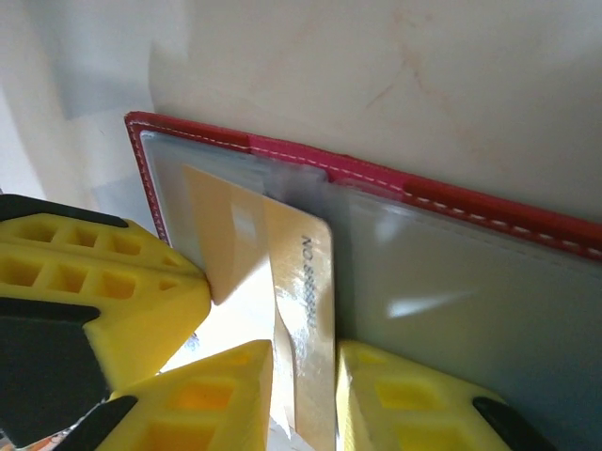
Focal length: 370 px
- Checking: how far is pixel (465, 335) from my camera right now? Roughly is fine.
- ~7 cm.
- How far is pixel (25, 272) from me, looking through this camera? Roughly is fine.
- ~10 cm.
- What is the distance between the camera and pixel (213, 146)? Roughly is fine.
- ~10 cm.
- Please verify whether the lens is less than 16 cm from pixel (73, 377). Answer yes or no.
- Yes.
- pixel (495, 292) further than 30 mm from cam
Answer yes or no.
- Yes.
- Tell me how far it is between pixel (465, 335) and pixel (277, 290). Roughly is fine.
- ~5 cm.
